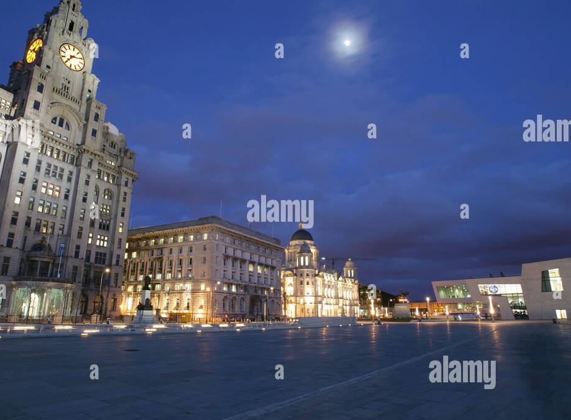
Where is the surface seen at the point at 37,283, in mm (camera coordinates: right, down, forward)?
(-36733, 11030, 48202)

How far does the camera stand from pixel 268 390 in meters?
8.24

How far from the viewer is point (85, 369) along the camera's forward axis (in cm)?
1065

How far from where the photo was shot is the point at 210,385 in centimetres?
863

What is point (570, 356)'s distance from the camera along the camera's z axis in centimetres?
1454

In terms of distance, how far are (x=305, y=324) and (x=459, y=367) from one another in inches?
1816

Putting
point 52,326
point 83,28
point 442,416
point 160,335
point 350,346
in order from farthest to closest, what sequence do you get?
point 83,28
point 52,326
point 160,335
point 350,346
point 442,416

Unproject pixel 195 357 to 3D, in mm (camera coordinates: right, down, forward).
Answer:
(-3942, 6537, 14078)

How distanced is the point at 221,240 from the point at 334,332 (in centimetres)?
4305

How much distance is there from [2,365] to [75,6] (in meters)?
83.4

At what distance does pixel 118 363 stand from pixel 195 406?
23.6 feet

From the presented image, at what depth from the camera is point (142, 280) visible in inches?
3057

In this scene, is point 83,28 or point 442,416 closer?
point 442,416

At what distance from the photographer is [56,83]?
61.7 meters

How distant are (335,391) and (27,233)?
6162cm

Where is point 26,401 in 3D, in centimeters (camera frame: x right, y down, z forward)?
(-550, 408, 665)

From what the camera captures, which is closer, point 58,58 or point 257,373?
point 257,373

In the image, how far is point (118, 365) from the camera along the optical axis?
1148 centimetres

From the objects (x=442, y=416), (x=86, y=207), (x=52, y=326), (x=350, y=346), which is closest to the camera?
(x=442, y=416)

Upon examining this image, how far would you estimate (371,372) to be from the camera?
1083 cm

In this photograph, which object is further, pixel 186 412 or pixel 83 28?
pixel 83 28

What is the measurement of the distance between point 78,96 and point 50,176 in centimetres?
1758

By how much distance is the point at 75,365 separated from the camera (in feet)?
37.3
